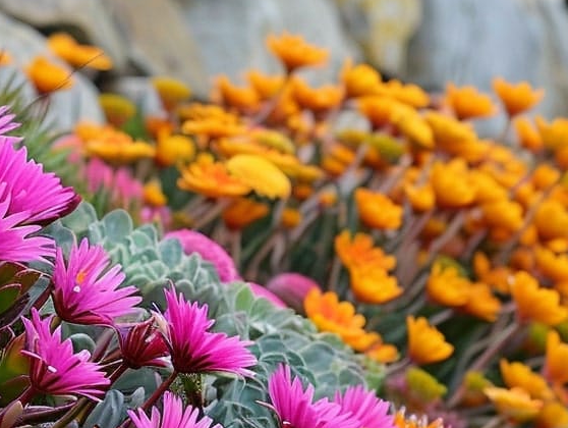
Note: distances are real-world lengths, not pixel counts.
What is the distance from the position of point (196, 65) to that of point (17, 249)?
5.05 m

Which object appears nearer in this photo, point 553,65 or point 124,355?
point 124,355

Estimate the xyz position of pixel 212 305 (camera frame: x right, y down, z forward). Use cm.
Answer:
(-10, 13, 186)

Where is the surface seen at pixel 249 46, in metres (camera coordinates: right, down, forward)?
(-0.18, -0.85, 6.58)

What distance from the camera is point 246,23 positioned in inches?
260

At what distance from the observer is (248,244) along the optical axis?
2.95m

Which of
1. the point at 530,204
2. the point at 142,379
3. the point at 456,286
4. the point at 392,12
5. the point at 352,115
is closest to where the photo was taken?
the point at 142,379

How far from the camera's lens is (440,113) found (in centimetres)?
338

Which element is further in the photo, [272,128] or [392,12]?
[392,12]

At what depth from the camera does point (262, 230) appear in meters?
2.96

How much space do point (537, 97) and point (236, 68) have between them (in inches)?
134

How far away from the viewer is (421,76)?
8.45 m

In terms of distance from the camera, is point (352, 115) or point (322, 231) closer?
point (322, 231)

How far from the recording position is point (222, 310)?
6.16 feet

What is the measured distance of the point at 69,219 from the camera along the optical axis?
1.93m

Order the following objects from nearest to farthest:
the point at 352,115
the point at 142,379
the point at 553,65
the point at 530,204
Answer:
the point at 142,379, the point at 530,204, the point at 352,115, the point at 553,65

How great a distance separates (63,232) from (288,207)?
1322mm

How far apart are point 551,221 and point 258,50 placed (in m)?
3.74

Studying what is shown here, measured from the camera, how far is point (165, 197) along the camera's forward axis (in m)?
2.97

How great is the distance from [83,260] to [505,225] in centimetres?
173

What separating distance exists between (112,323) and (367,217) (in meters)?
1.42

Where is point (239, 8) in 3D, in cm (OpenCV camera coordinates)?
(-23, -105, 663)

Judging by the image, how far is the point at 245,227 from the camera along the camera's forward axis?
2.97 m
